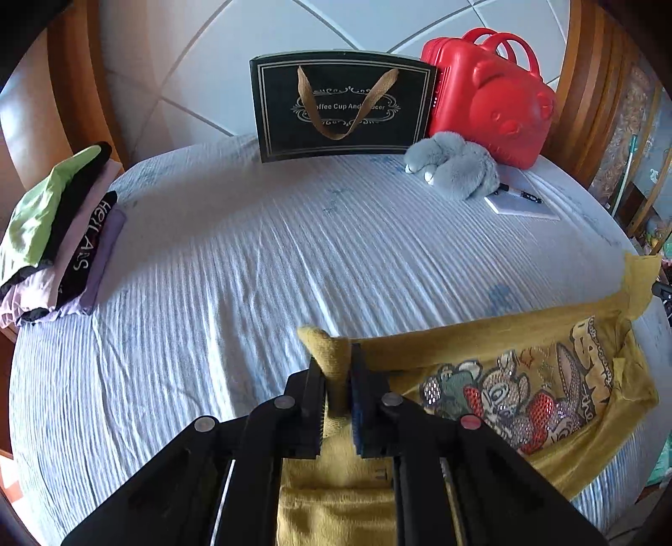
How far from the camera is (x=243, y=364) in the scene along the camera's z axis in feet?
0.53

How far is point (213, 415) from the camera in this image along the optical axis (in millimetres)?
143

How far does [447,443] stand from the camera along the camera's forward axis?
2.40 inches

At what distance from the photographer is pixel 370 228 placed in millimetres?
222

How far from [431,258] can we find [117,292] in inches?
11.47

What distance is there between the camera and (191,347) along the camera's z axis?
0.16 meters

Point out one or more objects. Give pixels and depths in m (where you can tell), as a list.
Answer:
- red bear case [487, 100]
- black gift bag [342, 109]
- white striped tablecloth [251, 251]: 0.206 m
- mustard-yellow T-shirt [496, 348]: 0.154 m
- grey plush [454, 172]: 0.276 m

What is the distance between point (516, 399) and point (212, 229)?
0.29m

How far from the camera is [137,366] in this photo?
5.99 inches

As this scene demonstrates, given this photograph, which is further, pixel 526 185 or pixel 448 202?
pixel 526 185

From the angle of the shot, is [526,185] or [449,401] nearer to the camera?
[449,401]

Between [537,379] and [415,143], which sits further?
[415,143]

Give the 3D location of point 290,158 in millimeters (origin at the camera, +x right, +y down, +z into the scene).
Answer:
(-50, -152, 279)

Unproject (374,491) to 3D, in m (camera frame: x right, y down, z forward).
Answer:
(0.024, 0.119, 0.113)

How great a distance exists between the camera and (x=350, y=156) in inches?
10.96

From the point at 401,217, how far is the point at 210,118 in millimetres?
421

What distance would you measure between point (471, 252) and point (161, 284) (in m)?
0.28

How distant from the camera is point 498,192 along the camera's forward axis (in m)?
0.27
